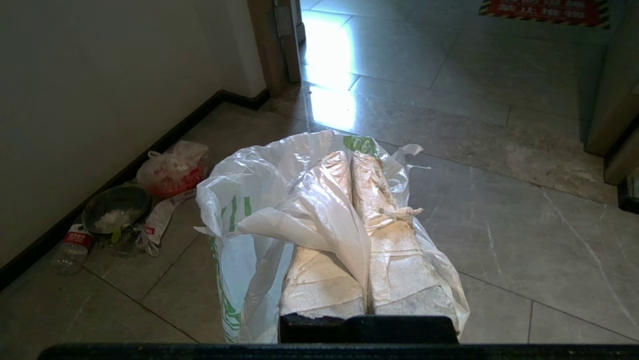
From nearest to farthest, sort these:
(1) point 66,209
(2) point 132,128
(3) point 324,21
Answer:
(1) point 66,209 → (2) point 132,128 → (3) point 324,21

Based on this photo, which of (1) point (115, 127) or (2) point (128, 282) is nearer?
(2) point (128, 282)

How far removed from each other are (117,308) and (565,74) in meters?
1.77

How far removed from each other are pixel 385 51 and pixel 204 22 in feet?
2.77

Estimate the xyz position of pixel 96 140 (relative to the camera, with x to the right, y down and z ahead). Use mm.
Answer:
(-657, -120, 935)

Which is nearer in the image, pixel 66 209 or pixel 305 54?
pixel 66 209

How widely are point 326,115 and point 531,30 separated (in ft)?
4.01

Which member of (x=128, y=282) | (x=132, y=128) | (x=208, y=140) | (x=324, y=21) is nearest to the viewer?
(x=128, y=282)

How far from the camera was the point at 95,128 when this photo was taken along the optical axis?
0.93m

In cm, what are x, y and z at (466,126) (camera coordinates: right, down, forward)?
(51.6, -19.1, 112.6)

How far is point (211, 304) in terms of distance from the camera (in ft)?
2.50

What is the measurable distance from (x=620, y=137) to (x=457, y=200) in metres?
0.51

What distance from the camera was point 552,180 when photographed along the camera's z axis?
931 millimetres

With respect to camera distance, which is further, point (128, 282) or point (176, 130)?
point (176, 130)

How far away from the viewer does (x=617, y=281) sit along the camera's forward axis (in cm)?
72.1

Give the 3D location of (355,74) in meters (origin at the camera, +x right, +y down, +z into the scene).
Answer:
(0.159, -0.475, 1.425)

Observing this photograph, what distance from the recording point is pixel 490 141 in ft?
3.49

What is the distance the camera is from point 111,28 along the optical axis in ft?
2.89

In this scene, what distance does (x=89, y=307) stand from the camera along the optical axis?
77.8 cm

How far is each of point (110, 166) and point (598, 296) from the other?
1344mm

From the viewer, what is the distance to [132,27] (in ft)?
3.04

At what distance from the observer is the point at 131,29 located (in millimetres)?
926

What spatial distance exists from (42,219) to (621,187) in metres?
1.60
